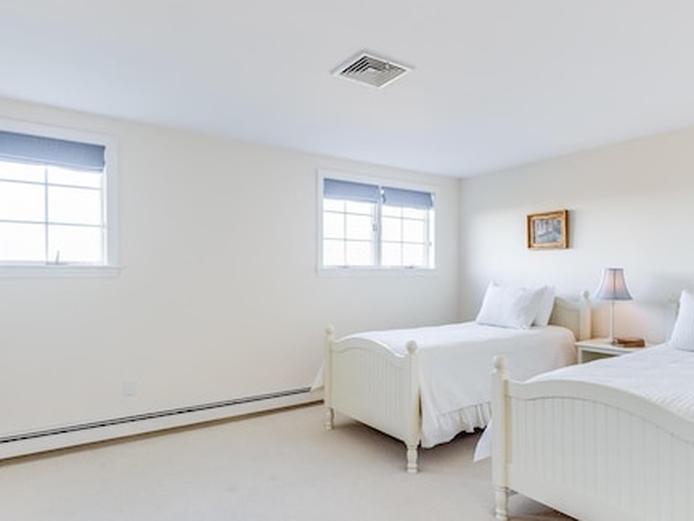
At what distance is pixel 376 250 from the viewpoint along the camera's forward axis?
4.70m

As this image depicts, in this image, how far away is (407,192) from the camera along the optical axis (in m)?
4.88

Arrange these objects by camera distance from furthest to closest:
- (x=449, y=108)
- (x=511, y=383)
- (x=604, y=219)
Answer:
(x=604, y=219), (x=449, y=108), (x=511, y=383)

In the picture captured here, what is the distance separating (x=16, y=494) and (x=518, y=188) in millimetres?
4369

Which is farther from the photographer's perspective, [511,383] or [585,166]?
[585,166]

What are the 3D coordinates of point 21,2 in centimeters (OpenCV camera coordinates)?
(-127, -101, 202)

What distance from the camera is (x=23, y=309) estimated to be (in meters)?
3.16

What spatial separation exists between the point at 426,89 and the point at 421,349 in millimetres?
1568

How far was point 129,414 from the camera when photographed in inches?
136

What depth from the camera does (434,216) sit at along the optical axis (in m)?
5.08

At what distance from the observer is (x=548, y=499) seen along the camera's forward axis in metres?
2.01

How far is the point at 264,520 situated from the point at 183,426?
5.26 ft

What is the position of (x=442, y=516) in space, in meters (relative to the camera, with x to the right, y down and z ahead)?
(0.46, 1.23, 2.22)

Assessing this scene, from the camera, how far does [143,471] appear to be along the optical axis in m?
2.86

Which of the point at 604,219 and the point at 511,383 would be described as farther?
the point at 604,219

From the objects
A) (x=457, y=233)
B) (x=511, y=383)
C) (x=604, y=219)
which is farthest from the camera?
(x=457, y=233)

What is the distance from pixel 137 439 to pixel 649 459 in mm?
3135

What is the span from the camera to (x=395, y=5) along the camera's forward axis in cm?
193

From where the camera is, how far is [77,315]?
130 inches

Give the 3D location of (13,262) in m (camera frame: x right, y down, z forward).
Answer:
(-2.06, 0.02, 3.17)

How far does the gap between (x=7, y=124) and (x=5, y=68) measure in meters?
0.59

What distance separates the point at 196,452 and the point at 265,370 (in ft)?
3.17
